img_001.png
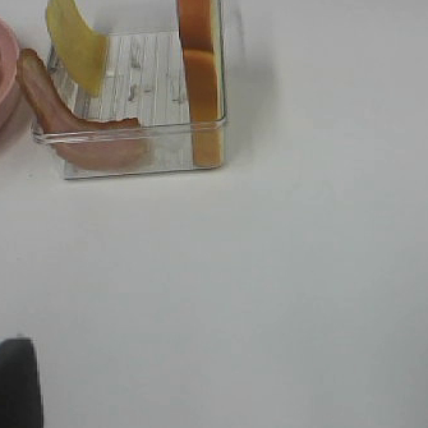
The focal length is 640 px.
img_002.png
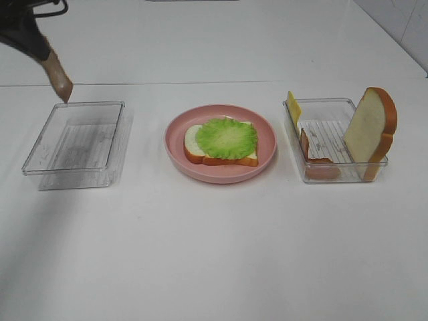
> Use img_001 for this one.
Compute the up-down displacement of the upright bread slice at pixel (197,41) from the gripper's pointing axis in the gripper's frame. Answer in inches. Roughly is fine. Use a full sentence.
The vertical component of the upright bread slice at pixel (197,41)'s offset from the gripper axis, in the wrist image, is 1 inch up.
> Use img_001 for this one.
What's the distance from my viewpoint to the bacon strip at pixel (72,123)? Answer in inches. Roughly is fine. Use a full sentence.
Looking through the camera, the bacon strip at pixel (72,123) is about 17 inches away.
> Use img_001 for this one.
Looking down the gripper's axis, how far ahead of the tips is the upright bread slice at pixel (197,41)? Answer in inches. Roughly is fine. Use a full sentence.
Ignoring sideways offset, the upright bread slice at pixel (197,41) is ahead of the fingertips along the gripper's axis by 12 inches.
